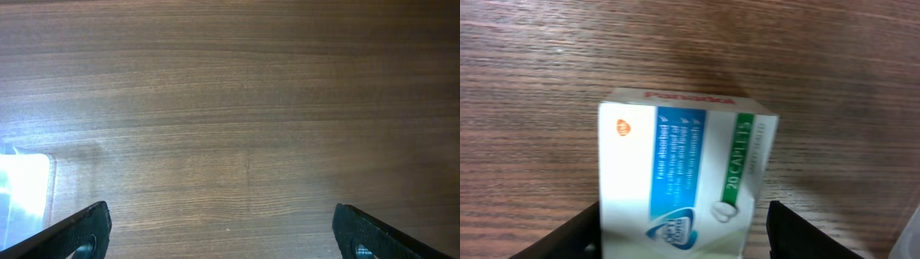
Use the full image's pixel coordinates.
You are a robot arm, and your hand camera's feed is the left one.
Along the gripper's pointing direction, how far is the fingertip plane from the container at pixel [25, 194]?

Close to 19.1 cm.

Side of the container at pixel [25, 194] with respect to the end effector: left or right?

Left, judging by the image.

